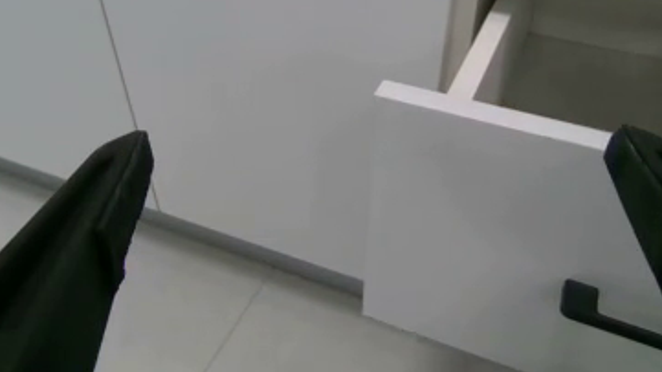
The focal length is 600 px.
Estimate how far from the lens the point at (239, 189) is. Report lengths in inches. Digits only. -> 28.2
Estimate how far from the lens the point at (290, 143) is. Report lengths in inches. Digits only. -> 25.1
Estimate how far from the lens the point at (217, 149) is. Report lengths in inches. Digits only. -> 27.1
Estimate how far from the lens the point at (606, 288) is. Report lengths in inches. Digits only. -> 13.7
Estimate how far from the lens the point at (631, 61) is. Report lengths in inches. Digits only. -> 24.6
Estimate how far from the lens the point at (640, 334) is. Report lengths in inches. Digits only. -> 13.4
